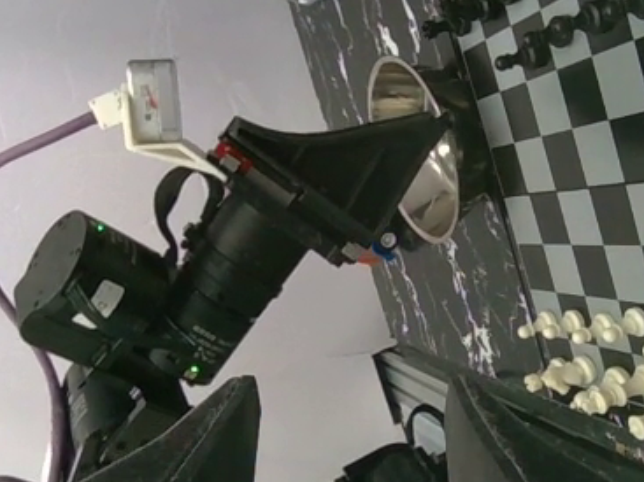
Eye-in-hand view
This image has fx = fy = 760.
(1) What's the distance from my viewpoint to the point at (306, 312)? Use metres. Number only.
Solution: 0.931
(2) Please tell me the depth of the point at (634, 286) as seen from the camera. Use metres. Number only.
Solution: 0.388
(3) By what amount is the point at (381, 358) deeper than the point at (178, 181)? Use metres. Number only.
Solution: 0.544
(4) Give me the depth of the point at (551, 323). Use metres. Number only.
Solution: 0.476
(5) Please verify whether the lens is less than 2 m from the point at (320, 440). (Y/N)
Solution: Y
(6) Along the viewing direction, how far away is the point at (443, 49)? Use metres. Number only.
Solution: 0.540
